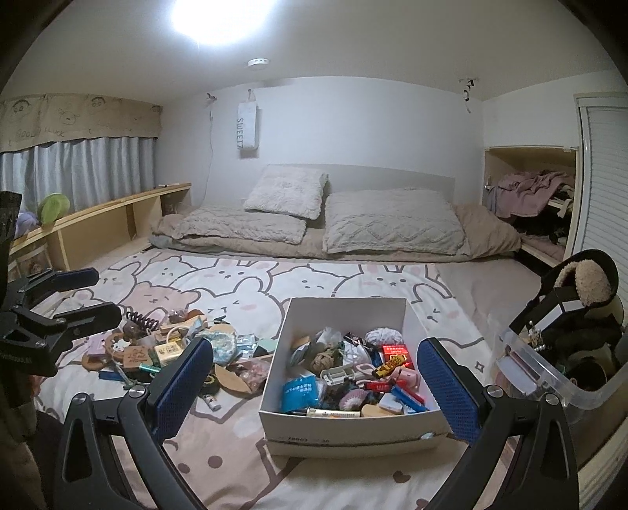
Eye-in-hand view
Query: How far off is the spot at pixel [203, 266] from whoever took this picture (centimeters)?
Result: That's 94.8 centimeters.
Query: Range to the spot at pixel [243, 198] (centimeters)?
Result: Around 144.0 centimeters.
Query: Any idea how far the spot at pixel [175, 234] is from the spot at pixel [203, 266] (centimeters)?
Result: Just about 32.1 centimeters.
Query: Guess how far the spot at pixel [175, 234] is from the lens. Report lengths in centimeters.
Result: Approximately 107.5 centimeters.
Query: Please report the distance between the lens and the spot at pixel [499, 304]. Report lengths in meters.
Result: The camera is 0.637 meters from the spot at pixel [499, 304].
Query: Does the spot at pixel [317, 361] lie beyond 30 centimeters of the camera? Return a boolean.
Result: true
